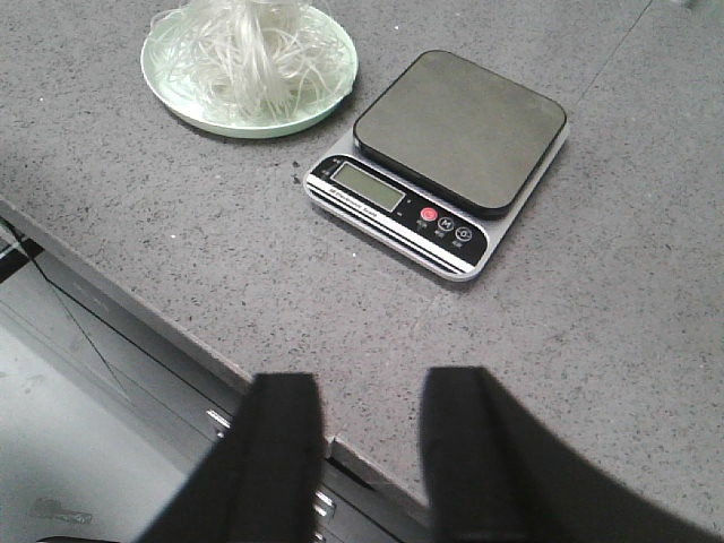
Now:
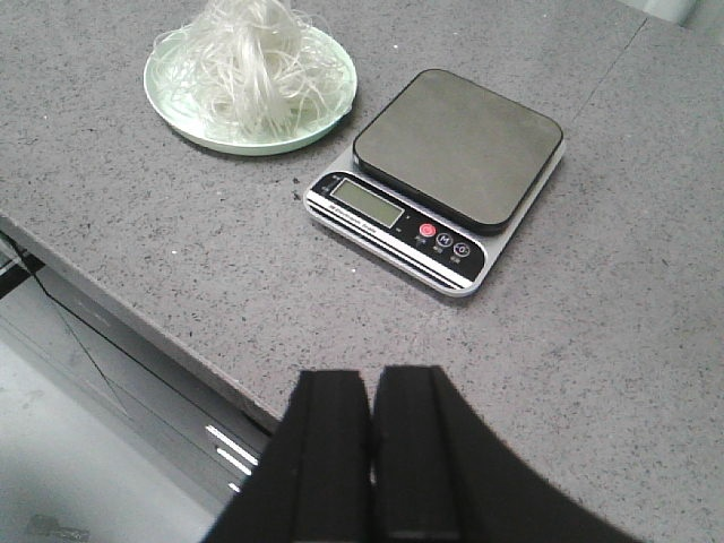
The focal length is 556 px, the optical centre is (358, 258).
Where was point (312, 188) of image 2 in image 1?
[312, 171]
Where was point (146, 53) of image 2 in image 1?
[143, 34]
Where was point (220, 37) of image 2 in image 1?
[217, 16]
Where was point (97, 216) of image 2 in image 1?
[95, 200]
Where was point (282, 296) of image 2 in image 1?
[282, 281]
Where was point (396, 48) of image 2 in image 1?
[397, 29]
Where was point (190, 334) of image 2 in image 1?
[190, 318]
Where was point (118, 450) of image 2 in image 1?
[119, 434]
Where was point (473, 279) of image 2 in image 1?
[475, 264]
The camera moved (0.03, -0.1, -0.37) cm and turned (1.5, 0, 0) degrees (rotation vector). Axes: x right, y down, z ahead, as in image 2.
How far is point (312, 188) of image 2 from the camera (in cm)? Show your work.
In image 1: (312, 171)
Lens distortion: small
Without the rotation = (312, 171) rotated by (-1.5, 0, 0) degrees = (312, 186)
Parallax in y = 186 − 188 = -2 px, too small to triangulate
Estimated depth ≈ 42.2 cm
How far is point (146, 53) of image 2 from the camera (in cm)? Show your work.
In image 1: (143, 34)
Lens distortion: small
Without the rotation = (143, 34) rotated by (-1.5, 0, 0) degrees = (145, 51)
Parallax in y = 51 − 53 = -2 px, too small to triangulate
Estimated depth ≈ 52.8 cm
